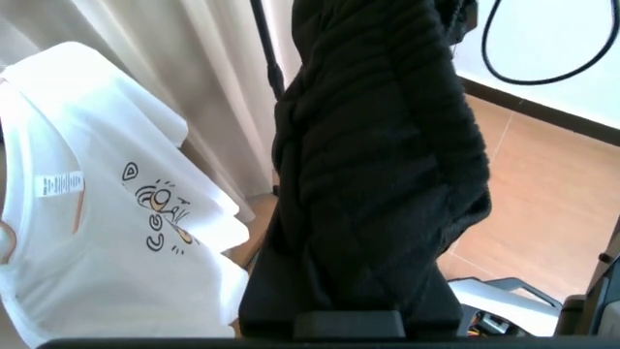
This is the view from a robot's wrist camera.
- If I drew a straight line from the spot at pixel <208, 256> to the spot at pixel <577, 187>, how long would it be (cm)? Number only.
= 148.3
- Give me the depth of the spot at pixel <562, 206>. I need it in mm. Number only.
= 1287
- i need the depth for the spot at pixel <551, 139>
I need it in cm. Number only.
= 143.6
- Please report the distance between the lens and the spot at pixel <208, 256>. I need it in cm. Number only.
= 69.3
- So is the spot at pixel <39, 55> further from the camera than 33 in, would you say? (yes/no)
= no
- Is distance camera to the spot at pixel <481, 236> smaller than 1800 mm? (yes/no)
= yes
